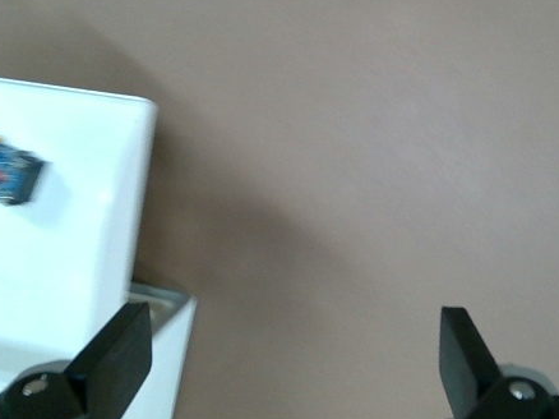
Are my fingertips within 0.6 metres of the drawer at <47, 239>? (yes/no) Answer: yes
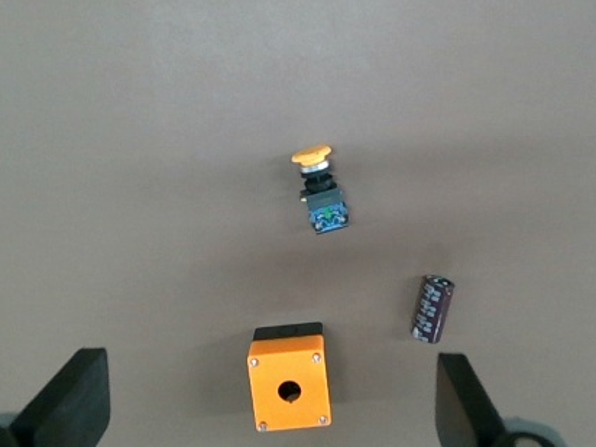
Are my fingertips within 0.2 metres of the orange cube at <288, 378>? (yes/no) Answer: no
